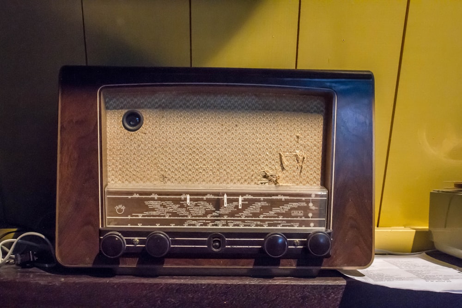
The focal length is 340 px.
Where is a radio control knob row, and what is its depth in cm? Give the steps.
Pixel: (164, 244)
Opposite edges: (100, 245), (331, 244)
Apparent size = √((331 − 100)² + (245 − 244)²) = 231 px
Physical size ≈ 38.9 cm
Depth = focal length × physical size / apparent size = 340 × 38.9 / 231 = 57.3 cm
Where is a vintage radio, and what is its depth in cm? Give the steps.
Pixel: (215, 170)
Opposite edges: (58, 168), (372, 172)
Apparent size = √((372 − 58)² + (172 − 168)²) = 314 px
Physical size ≈ 54.8 cm
Depth = focal length × physical size / apparent size = 340 × 54.8 / 314 = 59.3 cm
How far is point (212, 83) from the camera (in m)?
0.595
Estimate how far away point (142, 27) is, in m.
0.784
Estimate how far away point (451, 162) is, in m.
0.828
